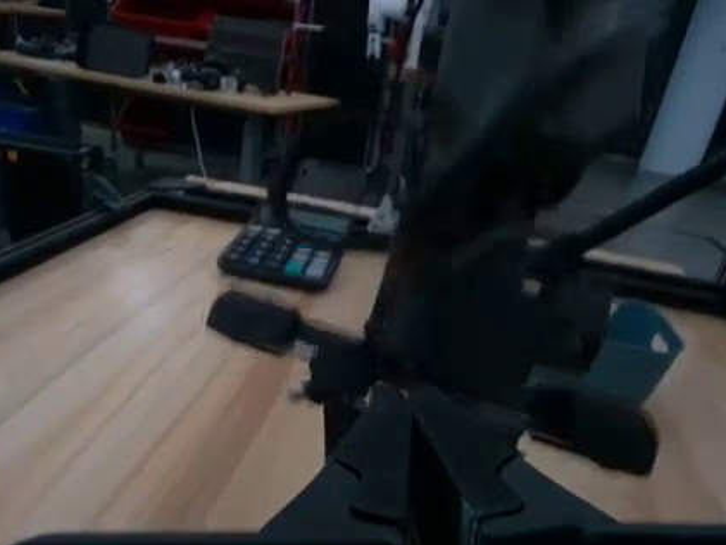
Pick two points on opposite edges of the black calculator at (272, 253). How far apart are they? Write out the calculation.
Real size: about 12.1 cm
Opposite edges: (224, 248), (339, 262)
Size in pixels = sqrt((339 - 224)^2 + (262 - 248)^2) = 116 px
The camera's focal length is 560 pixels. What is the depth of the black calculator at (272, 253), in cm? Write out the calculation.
Distance from the camera = focal length * real size / size in pixels = 560 * 12.1 / 116 = 58.4 cm
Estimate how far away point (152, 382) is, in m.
0.39
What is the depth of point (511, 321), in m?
0.18
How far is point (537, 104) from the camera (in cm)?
15.7
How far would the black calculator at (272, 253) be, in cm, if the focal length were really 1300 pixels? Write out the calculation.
Distance from the camera = focal length * real size / size in pixels = 1300 * 12.1 / 116 = 135.6 cm
